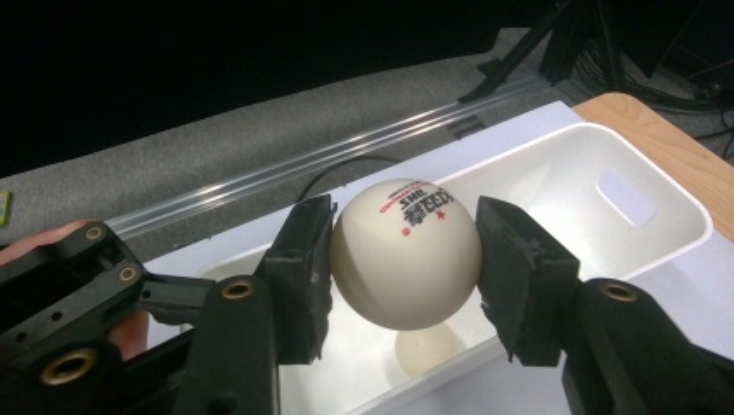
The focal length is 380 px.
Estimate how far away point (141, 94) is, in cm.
103.1
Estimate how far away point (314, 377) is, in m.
0.256
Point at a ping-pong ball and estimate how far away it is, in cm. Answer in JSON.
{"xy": [405, 258], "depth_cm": 8.3}
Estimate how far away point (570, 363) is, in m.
0.069
